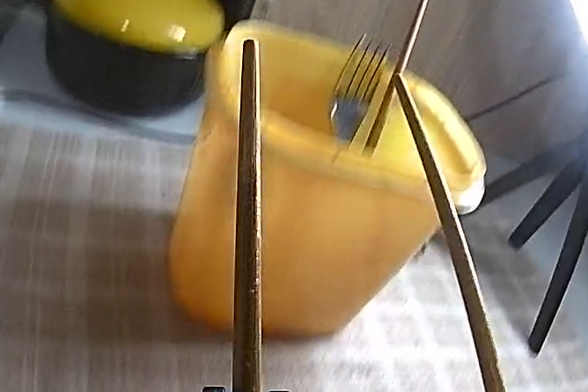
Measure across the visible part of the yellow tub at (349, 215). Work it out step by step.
Actual size ≈ 17.2 cm
Edges: (283, 334), (341, 45)
Size in pixels = √((341 − 283)² + (334 − 45)²) = 295 px
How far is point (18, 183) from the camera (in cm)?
33.1
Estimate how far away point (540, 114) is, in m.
0.623
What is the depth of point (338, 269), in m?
0.276
